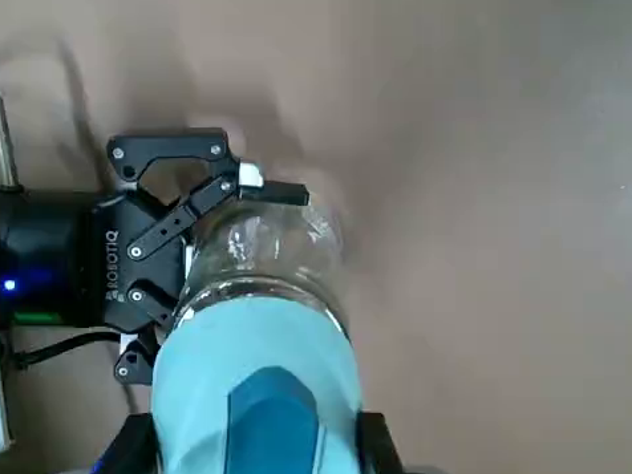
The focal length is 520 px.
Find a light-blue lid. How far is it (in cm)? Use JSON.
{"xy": [260, 422], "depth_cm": 11.6}
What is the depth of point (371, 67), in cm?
29.4
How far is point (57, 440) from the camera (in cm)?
35.9
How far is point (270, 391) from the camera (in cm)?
11.6
